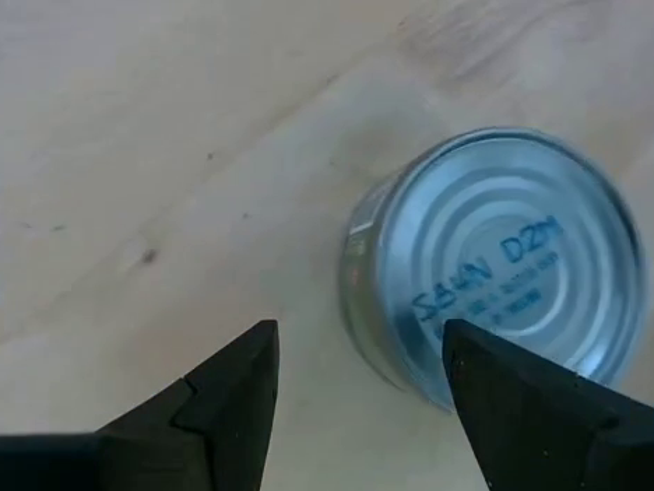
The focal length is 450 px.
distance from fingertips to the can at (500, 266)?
Looks like 43 mm.

